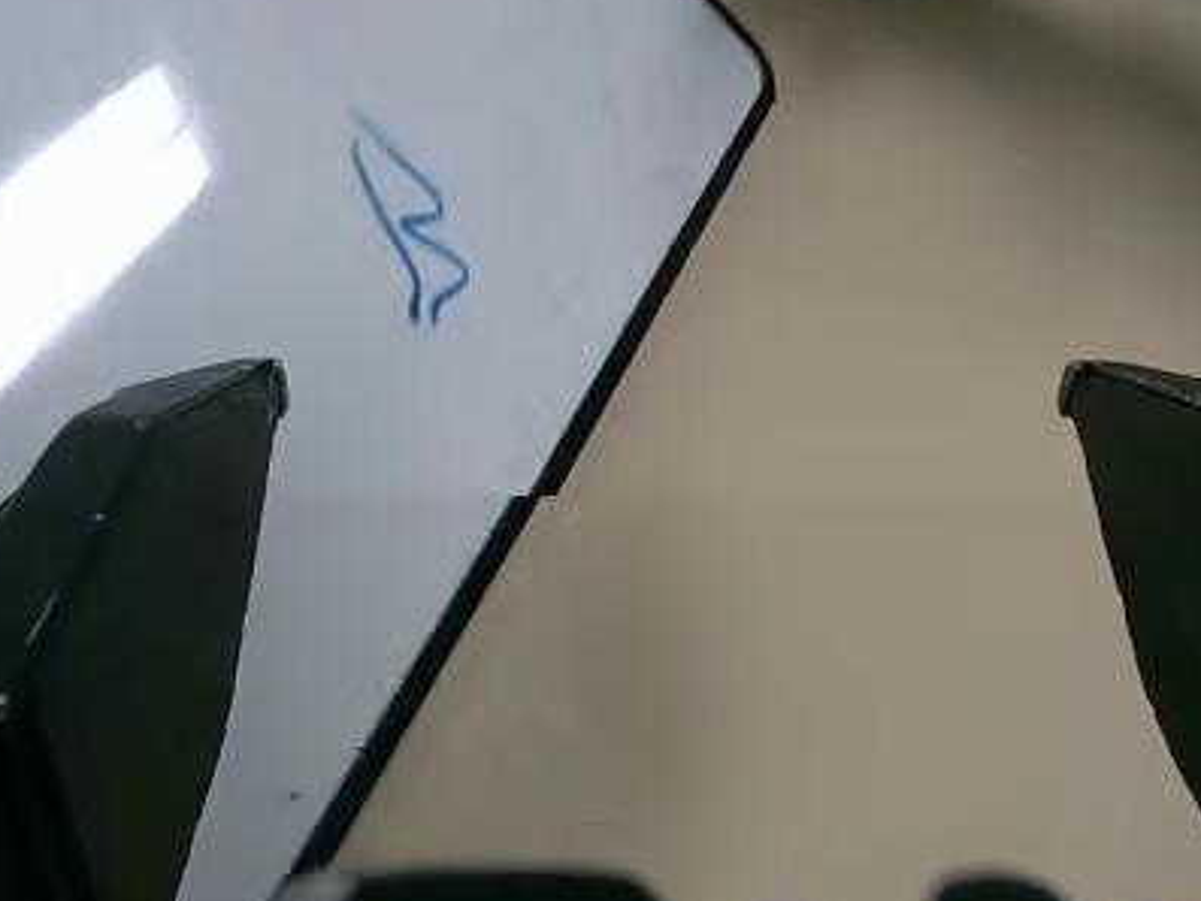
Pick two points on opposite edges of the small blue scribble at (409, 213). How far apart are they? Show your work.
Real size ≈ 3.5 cm
Opposite edges: (379, 127), (443, 306)
Size in pixels = √((443 − 379)² + (306 − 127)²) = 190 px
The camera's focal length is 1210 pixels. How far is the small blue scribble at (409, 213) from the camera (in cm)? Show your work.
Distance from the camera = focal length × real size / size in pixels = 1210 × 3.5 / 190 = 22.3 cm
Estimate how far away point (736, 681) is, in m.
0.198
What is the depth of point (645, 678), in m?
0.194
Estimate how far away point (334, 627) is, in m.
0.171
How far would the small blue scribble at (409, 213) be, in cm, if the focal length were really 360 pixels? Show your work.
Distance from the camera = focal length × real size / size in pixels = 360 × 3.5 / 190 = 6.6 cm
